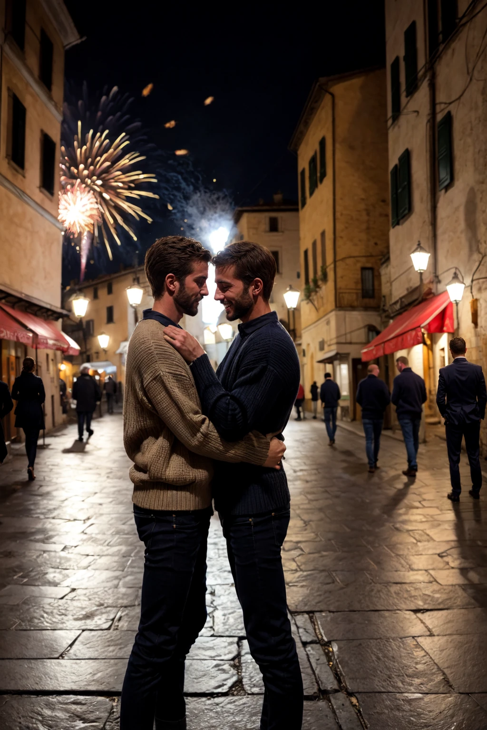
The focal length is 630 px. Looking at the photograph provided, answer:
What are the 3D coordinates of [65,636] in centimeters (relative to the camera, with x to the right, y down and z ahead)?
(-105, 161, 370)

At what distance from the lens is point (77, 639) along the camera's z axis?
144 inches

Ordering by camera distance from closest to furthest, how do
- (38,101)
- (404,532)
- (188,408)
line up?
(188,408) → (404,532) → (38,101)

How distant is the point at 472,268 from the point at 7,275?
11.1 m

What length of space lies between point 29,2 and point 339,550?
1760 centimetres

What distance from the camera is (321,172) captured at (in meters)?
27.7

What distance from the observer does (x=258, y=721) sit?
2754mm

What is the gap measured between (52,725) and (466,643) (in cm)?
224

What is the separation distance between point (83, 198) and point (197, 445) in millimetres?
17846

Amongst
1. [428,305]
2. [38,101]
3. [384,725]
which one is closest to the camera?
[384,725]

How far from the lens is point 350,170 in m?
25.9

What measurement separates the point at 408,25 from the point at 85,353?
135ft

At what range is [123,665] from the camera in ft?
10.8

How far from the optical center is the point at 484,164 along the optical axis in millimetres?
12273

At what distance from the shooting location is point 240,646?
3.55 meters

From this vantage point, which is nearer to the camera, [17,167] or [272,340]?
[272,340]

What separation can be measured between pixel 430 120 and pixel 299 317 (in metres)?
25.4

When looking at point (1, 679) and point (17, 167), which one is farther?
point (17, 167)

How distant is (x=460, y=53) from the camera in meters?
13.4

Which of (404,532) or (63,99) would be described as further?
(63,99)

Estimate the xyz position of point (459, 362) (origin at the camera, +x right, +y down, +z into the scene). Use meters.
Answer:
(2.73, -0.03, 7.92)

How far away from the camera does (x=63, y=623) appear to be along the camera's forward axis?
392cm

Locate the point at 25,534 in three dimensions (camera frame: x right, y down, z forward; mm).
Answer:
(-2202, 1721, 6336)
